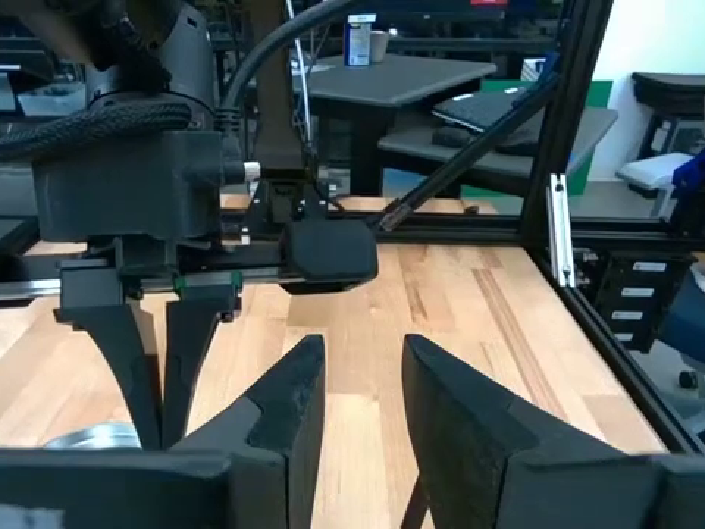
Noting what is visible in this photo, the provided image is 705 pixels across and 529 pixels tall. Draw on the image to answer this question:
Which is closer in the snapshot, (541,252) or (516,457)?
(516,457)

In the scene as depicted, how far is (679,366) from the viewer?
1.59m

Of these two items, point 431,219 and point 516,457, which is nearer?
point 516,457

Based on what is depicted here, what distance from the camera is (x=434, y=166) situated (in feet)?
2.95

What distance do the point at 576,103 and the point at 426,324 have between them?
341mm

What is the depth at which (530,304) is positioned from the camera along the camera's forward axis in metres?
0.59

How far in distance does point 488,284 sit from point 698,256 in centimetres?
35.2

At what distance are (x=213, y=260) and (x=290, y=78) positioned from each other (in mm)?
412

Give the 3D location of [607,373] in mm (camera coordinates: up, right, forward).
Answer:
(-108, 251, 485)

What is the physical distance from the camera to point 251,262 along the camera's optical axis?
0.675 ft

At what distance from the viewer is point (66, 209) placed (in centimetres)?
15.3

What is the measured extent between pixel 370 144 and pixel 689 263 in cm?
57.8

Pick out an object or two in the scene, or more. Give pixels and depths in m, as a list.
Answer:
- table [676,88]: 3.051 m

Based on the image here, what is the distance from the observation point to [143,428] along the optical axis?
0.621ft

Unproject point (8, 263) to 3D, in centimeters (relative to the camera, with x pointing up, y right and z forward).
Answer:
(0.0, -14.2, 18.4)

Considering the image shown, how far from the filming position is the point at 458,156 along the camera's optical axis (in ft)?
2.19

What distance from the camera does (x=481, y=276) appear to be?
0.64 m

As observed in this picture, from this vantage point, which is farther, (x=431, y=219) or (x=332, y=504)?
(x=431, y=219)
